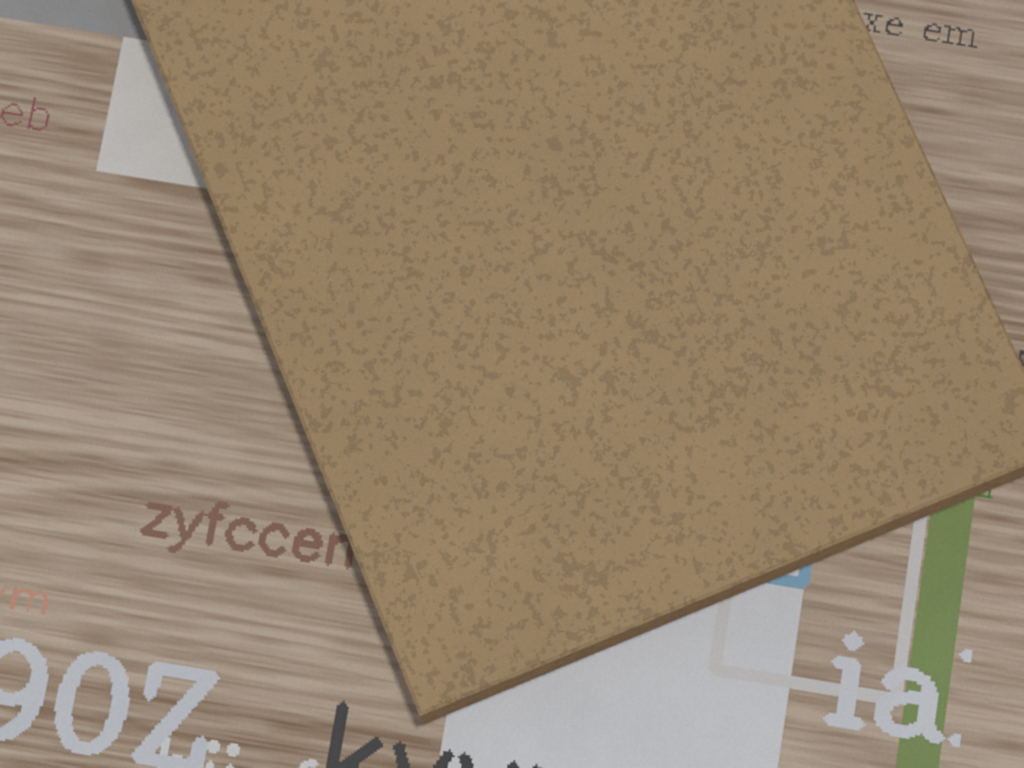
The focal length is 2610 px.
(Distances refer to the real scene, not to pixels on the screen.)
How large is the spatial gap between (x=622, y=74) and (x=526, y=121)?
0.02 m

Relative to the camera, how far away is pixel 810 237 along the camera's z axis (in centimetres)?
56.0

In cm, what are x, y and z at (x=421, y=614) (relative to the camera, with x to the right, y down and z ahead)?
(-1.9, 4.8, 54.5)

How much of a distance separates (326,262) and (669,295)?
0.243ft

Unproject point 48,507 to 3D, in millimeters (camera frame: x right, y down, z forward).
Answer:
(-103, 27, 578)

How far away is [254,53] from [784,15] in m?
0.12

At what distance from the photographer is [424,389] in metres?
0.56

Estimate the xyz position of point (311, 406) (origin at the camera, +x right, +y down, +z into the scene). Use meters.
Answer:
(-0.043, 0.005, 0.554)

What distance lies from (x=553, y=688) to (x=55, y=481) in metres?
0.12

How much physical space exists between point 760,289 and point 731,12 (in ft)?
0.20

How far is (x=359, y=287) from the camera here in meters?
0.56

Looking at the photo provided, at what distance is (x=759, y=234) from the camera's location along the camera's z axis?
56.1 centimetres

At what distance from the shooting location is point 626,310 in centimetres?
55.8

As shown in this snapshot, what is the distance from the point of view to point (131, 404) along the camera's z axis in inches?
22.93

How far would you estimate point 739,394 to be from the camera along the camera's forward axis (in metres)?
0.55

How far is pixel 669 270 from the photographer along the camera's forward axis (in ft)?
1.83

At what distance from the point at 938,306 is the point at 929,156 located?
49 mm

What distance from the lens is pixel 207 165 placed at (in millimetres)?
565
